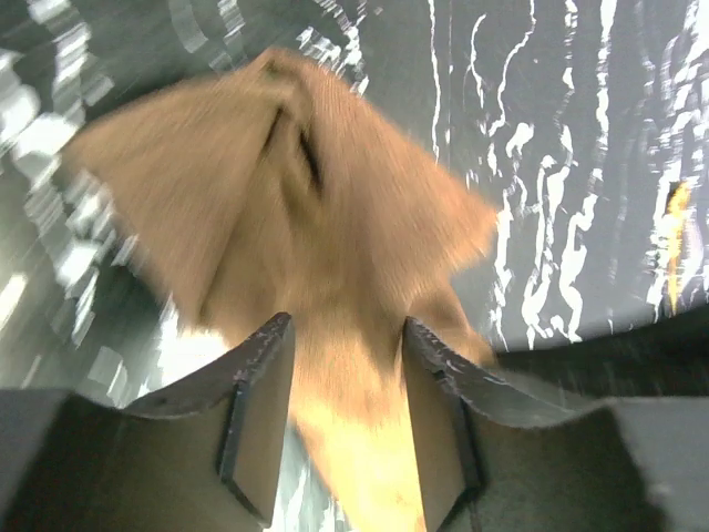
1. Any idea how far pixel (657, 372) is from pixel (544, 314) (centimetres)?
16.0 cm or so.
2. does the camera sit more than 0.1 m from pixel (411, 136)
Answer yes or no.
Yes
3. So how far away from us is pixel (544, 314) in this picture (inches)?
I'd say 11.4 in.
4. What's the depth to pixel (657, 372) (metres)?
0.133 m.
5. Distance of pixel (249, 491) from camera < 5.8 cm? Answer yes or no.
No
